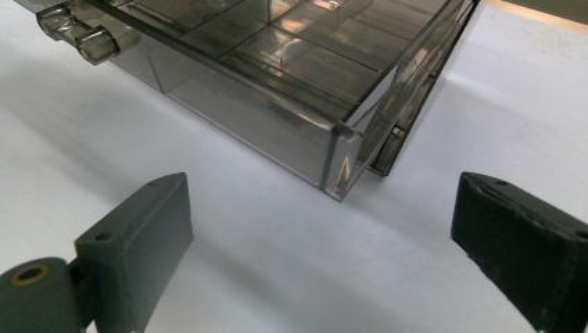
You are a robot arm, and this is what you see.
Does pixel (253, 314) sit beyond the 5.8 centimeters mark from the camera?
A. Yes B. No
A
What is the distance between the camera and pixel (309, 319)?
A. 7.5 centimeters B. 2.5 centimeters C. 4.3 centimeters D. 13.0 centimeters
D
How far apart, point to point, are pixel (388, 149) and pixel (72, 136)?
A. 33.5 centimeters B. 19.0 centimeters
B
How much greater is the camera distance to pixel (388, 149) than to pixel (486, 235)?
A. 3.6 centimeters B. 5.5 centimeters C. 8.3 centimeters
C
